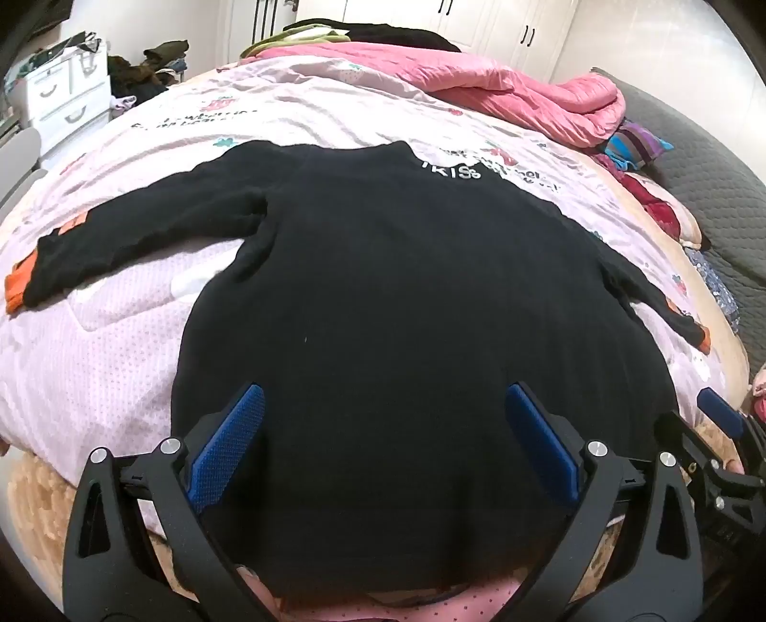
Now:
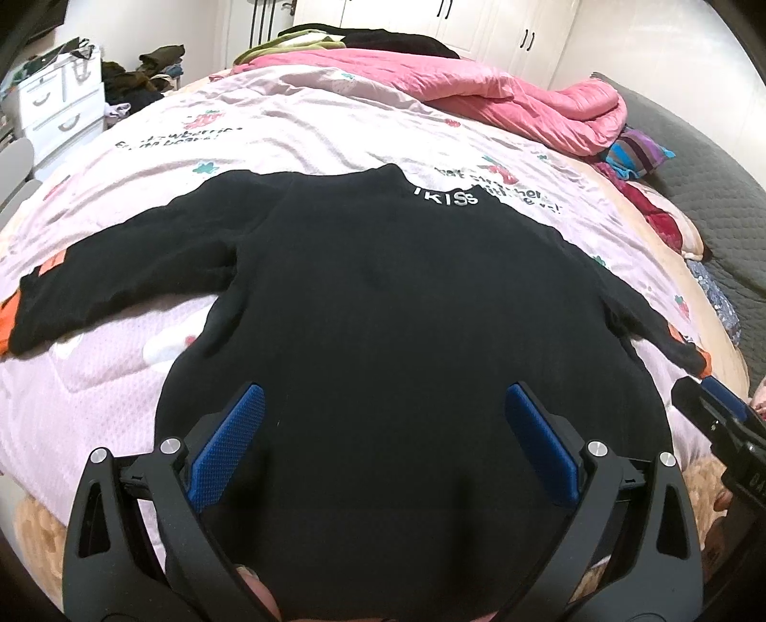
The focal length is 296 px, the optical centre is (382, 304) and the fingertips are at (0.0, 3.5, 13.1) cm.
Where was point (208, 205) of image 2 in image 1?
[234, 167]
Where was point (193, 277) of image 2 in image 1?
[223, 222]
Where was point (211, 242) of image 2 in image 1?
[241, 194]
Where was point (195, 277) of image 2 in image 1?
[224, 222]
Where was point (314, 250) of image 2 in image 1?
[335, 203]
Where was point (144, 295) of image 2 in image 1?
[173, 239]
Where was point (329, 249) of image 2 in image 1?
[348, 204]
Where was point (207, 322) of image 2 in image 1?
[235, 259]
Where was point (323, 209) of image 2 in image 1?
[341, 173]
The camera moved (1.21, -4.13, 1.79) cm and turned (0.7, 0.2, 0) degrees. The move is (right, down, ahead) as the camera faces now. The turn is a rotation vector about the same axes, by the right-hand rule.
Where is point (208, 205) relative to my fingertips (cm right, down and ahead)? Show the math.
Same point in image 1: (234, 167)
Lens distortion: too large to triangulate
Estimated depth ≈ 23.2 cm
Right of the camera ≈ -16.4 cm
Down from the camera ≈ -9.4 cm
Offset = (right, down, depth) − fingertips = (-16.4, -9.4, 23.2) − (0.0, 3.5, 13.1) = (-16.4, -12.9, 10.1) cm
Would the fingertips close on that exact spot? no
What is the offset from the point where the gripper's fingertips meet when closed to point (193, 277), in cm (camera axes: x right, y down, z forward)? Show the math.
Same point in image 1: (223, 222)
Lens distortion: too large to triangulate
Estimated depth ≈ 18.0 cm
Right of the camera ≈ -13.6 cm
Down from the camera ≈ -1.9 cm
Offset = (right, down, depth) − fingertips = (-13.6, -1.9, 18.0) − (0.0, 3.5, 13.1) = (-13.6, -5.4, 4.9) cm
Would the fingertips close on that exact spot? no
